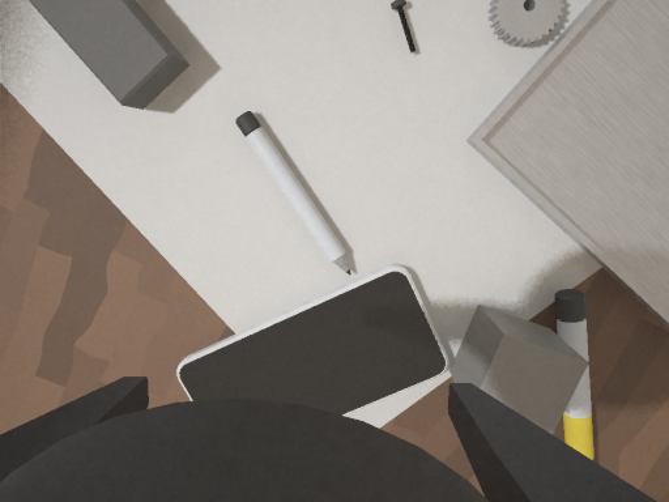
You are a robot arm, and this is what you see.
Input: distance camera point (438,443)
Output: ~26.9 cm.
Input: how much further back is the phone at (327,349) compared to the block at (519,365)
Output: ~3.7 cm.
Input: what's the real distance the phone at (327,349) to point (246,141)
Output: ~11.8 cm.
